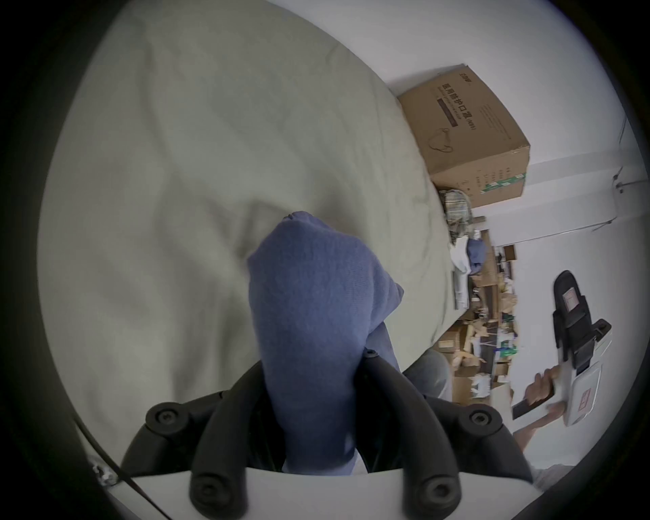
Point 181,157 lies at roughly 11 centimeters from the camera.
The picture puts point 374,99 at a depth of 45 centimeters.
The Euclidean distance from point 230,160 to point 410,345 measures 40 centimeters.
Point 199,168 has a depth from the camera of 12 centimeters.
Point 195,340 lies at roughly 11 centimeters from the camera.
